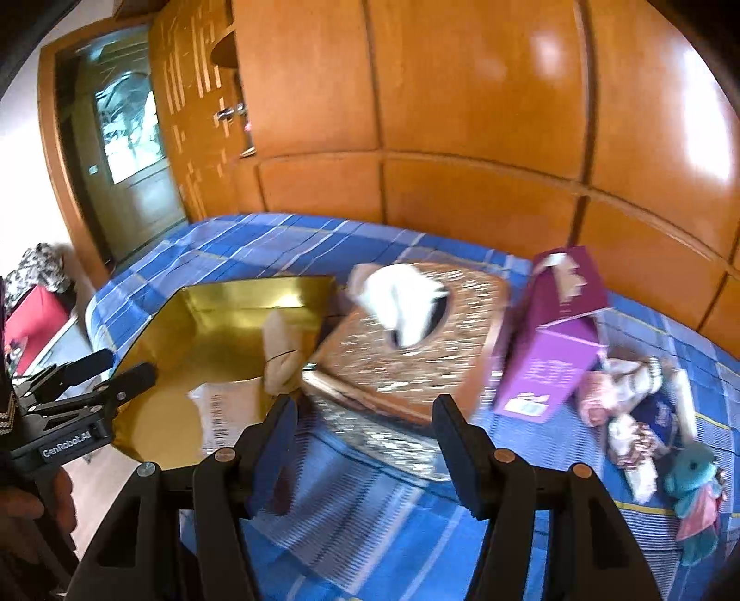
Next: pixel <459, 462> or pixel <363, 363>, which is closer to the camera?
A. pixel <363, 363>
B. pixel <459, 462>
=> B
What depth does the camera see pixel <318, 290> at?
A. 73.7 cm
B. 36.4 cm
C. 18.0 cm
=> B
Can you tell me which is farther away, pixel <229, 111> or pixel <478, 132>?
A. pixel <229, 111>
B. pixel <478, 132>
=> A
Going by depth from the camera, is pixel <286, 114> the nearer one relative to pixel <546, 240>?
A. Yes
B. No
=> B
